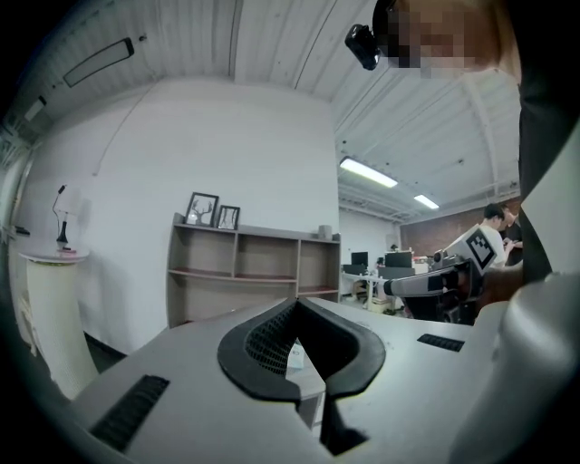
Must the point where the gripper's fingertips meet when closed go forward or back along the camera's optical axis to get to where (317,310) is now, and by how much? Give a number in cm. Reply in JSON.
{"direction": "back", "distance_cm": 2.5}

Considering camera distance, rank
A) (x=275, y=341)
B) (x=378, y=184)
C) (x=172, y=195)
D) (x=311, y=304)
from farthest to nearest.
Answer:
1. (x=378, y=184)
2. (x=172, y=195)
3. (x=311, y=304)
4. (x=275, y=341)

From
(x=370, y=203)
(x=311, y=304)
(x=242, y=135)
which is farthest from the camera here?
(x=370, y=203)

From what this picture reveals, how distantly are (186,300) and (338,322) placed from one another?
2.765 feet

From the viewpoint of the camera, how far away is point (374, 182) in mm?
2724

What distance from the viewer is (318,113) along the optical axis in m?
1.081

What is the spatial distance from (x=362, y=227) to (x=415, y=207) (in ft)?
6.387

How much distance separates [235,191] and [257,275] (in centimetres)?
49.5

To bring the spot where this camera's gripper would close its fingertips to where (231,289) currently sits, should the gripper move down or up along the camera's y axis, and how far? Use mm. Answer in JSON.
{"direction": "down", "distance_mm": 257}

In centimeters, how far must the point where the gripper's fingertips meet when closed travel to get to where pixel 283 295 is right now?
71.4

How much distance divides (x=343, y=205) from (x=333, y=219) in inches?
121.56

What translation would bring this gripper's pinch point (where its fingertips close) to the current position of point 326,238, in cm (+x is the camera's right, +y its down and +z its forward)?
(18.5, -1.3, 65.1)

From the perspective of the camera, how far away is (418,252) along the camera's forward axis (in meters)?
3.579

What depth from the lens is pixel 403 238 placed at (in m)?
4.226

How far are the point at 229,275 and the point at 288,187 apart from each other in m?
0.621

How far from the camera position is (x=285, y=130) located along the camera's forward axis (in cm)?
92.5

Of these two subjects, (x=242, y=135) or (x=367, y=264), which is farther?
(x=367, y=264)

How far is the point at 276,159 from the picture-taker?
0.862m

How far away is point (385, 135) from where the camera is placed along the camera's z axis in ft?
5.008

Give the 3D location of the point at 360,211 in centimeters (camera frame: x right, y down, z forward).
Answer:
(208.1, -61.9, 395.3)

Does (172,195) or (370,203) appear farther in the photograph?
(370,203)

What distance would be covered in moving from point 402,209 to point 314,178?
4.202 metres

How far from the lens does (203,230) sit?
61.5 centimetres

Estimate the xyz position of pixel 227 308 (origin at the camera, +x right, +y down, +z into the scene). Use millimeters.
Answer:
(-348, 415, 641)

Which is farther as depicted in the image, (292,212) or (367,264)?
(367,264)

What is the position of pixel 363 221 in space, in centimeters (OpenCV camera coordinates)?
(229.0, -32.4, 411.7)

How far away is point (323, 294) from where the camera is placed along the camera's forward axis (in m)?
0.803
